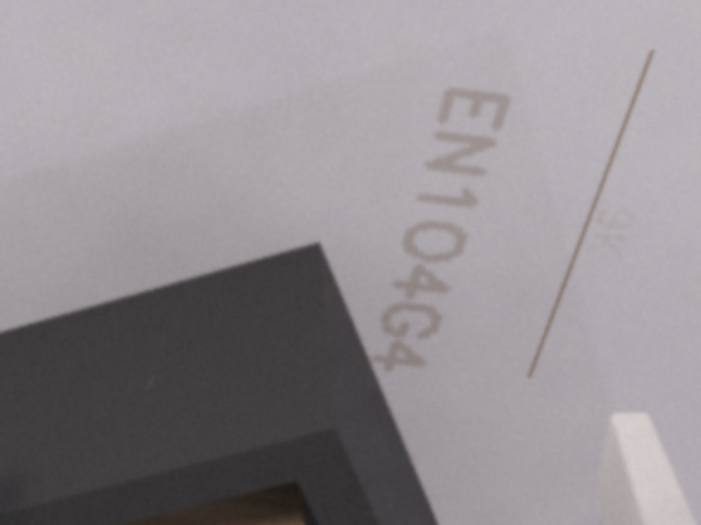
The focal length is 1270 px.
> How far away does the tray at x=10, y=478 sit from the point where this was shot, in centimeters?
17.0 centimeters
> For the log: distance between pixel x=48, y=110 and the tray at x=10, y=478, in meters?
0.049 meters
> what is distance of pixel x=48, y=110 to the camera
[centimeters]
17.0 centimeters
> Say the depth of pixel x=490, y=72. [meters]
0.171 meters
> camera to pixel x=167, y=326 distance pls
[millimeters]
183 millimeters
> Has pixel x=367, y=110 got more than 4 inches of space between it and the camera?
yep
